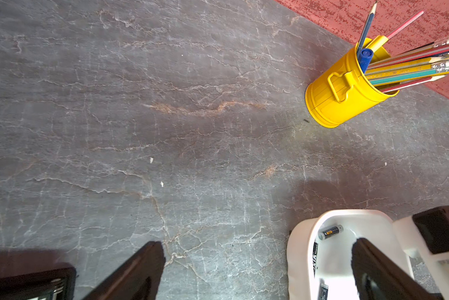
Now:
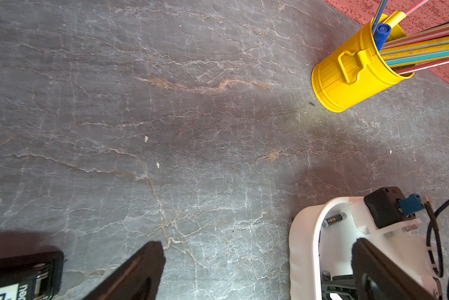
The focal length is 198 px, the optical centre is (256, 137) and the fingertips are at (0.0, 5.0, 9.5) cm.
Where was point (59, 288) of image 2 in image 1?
out of view
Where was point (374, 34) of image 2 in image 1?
[358, 58]
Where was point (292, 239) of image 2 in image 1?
[289, 252]
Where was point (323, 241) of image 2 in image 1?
[320, 253]
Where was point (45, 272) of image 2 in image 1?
[60, 286]
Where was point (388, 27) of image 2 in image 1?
[370, 51]
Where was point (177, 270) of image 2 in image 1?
[179, 284]
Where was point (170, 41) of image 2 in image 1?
[173, 69]
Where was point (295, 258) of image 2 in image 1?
[292, 271]
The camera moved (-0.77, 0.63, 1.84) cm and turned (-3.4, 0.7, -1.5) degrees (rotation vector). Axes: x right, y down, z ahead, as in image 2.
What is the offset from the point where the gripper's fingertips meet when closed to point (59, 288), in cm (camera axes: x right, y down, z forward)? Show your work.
Same point in image 1: out of view, so can't triangulate
Estimated depth ≈ 15.7 cm
Right of the camera ≈ -15.7 cm
Down from the camera ≈ 11.3 cm
Offset = (right, down, depth) - fingertips = (-15.7, 11.3, 15.7) - (0.0, 5.0, 9.5) = (-15.7, 6.3, 6.2) cm
Is that point where the fingertips would close? no
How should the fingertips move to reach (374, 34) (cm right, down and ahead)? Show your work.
Same point in image 1: (358, 58)
Lens distortion: small
Corrected for the turn = (358, 58) rotated by (3.4, -0.7, 1.5) degrees = (360, 47)
Disparity in x = 360 - 374 = -14 px
Pixels from centre = 360 - 256 = 104 px
Depth = (focal length · move right - pixels from centre · move ahead) / disparity = (198 · (-0.77) - 104 · 1.84) / (-14) = (-152.46 - 191.36) / (-14) = -343.82 / (-14) = 24.6 cm
Right of the camera ≈ 14.7 cm
Down from the camera ≈ -11.9 cm
Offset = (right, down, depth) - fingertips = (14.7, -11.9, 24.6) - (0.0, 5.0, 9.5) = (14.7, -16.9, 15.1) cm
Is that point where the fingertips would close? no
